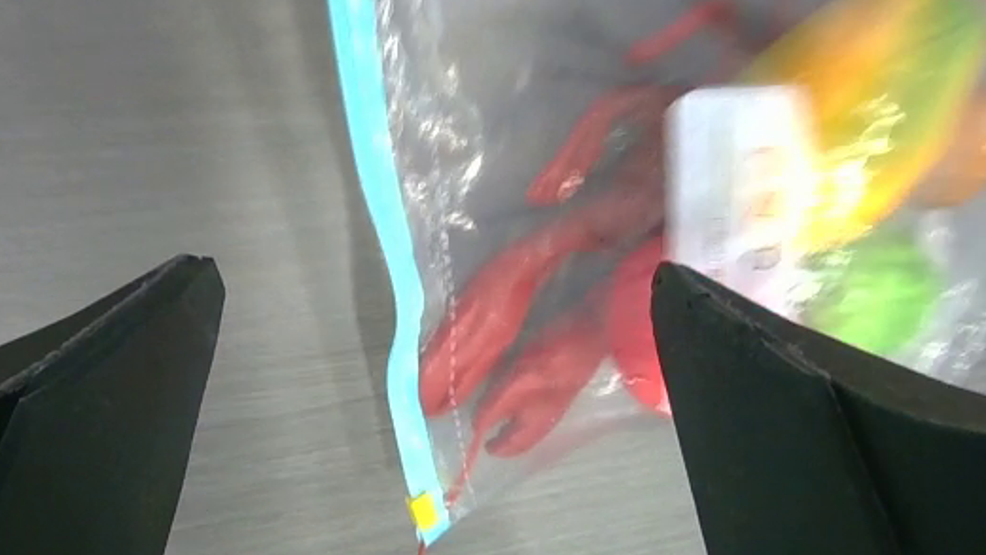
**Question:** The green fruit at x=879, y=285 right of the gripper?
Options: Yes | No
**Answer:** Yes

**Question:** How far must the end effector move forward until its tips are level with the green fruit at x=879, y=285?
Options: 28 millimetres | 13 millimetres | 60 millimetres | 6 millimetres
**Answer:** 60 millimetres

